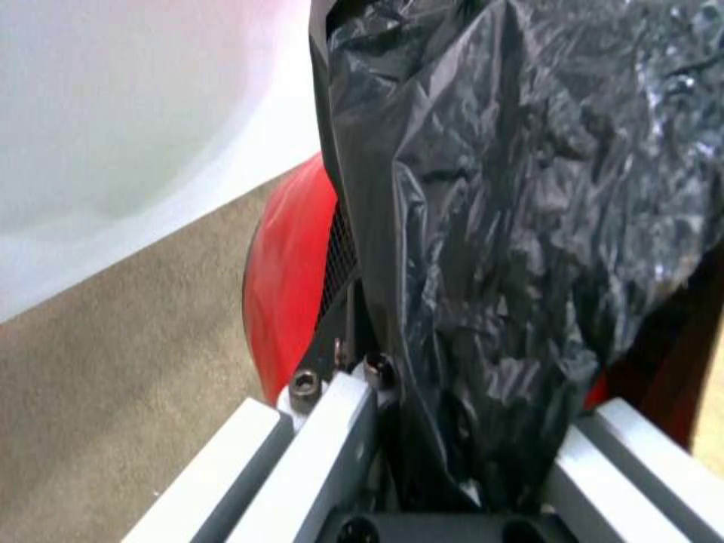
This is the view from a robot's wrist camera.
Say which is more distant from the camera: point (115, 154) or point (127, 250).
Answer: point (127, 250)
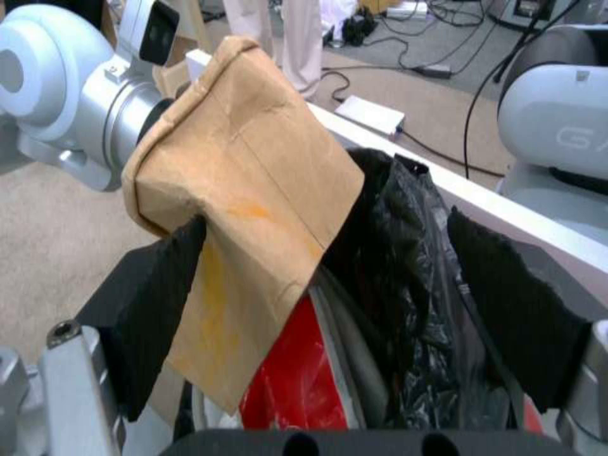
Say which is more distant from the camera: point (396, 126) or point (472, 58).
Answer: point (472, 58)
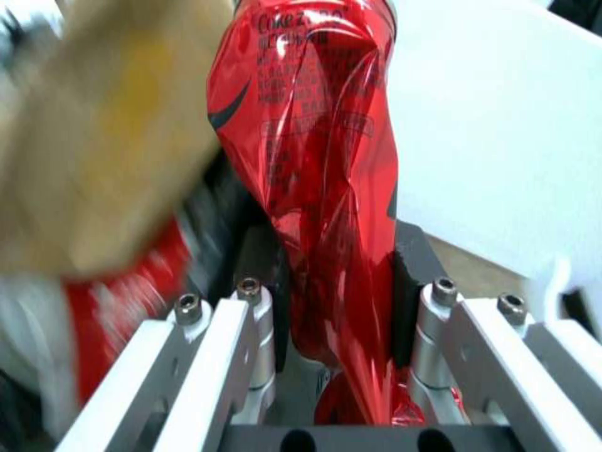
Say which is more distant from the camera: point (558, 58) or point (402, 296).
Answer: point (558, 58)
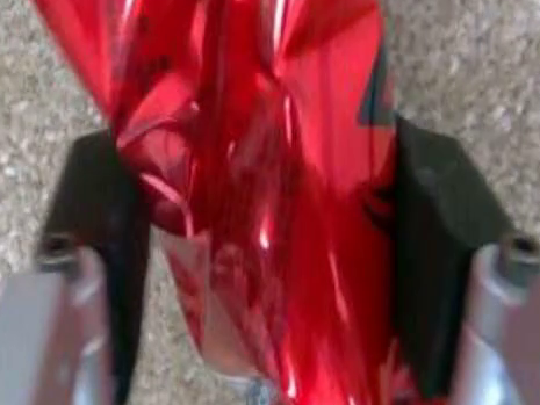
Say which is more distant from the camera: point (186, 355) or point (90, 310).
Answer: point (186, 355)
